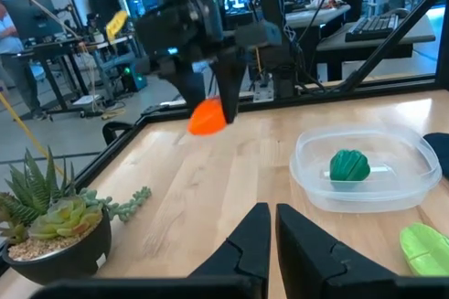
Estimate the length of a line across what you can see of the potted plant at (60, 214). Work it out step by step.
True size ≈ 12.6 cm
Opposite edges: (10, 180), (109, 248)
Size in pixels = √((109 − 10)² + (248 − 180)²) = 120 px
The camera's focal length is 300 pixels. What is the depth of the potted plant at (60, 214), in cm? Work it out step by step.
Distance = focal length × true size ÷ size in pixels = 300 × 12.6 ÷ 120 = 31.5 cm
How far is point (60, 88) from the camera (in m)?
4.512
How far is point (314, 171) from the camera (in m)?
0.434
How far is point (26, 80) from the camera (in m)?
3.928
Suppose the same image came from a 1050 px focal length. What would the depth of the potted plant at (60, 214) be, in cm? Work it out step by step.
Distance = focal length × true size ÷ size in pixels = 1050 × 12.6 ÷ 120 = 110.2 cm
